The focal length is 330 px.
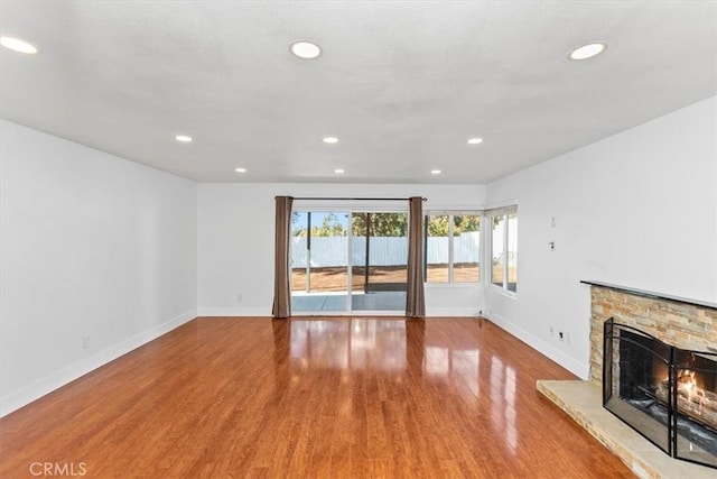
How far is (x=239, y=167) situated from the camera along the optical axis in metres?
4.78

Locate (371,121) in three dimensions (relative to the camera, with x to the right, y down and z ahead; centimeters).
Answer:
(11, -98, 276)

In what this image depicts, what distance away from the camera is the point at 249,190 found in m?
6.24

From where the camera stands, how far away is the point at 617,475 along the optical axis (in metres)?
2.15

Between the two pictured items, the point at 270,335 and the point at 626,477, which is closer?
the point at 626,477

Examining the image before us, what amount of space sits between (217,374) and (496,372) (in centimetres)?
312

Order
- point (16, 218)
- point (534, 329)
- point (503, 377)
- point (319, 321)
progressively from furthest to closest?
1. point (319, 321)
2. point (534, 329)
3. point (503, 377)
4. point (16, 218)

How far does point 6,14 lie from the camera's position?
1.42 m

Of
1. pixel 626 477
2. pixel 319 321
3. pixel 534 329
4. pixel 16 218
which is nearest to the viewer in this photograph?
pixel 626 477

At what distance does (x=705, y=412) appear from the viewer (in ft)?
7.48

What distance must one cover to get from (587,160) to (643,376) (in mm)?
2121

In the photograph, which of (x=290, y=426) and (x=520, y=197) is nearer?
(x=290, y=426)

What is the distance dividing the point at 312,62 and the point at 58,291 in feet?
11.4

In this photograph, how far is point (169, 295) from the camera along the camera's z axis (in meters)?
5.37

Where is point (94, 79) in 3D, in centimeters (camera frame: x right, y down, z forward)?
(-161, -98, 203)

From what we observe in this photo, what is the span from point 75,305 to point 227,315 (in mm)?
2861

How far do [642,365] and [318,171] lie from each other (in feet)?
13.7

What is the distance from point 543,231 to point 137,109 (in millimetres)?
4561

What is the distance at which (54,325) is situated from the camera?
327 centimetres

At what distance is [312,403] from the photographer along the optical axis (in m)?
3.04

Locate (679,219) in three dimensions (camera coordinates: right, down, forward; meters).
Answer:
(2.44, -0.15, 2.52)

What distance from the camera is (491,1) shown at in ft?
4.37
